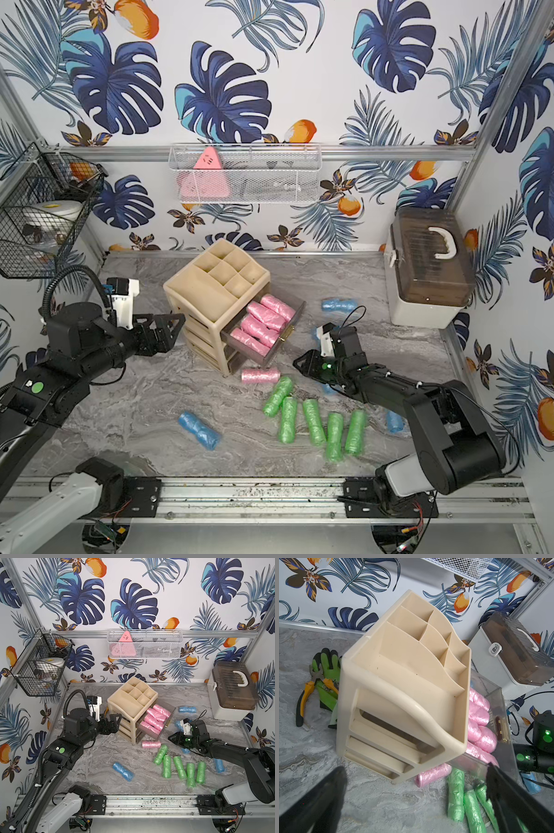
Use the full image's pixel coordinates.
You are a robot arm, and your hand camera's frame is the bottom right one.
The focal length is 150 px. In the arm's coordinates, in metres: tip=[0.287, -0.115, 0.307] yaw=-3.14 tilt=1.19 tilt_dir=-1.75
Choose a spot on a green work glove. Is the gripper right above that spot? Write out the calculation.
Green work glove: at (327, 670)
Spot straight below the gripper: (357, 807)
Error right in the image ~ -0.147 m
Error up in the image ~ 0.282 m
Image right, in the arm's axes = (cos(yaw), sin(yaw)) = (cos(-3.14), sin(-3.14)) = (-1.000, -0.002)
Image up, in the arm's axes = (-sin(yaw), cos(yaw)) = (0.002, -1.000)
Move = error right * image right + error up * image up = -0.147 * (-1.000, -0.002) + 0.282 * (0.002, -1.000) = (0.148, -0.282) m
Target = tip + move = (0.287, -0.115) + (0.148, -0.282) = (0.435, -0.397) m
Distance to move = sqrt(0.148**2 + (-0.282)**2) = 0.318 m
Lined up (within 0.02 m)? 0.318 >= 0.02, so no
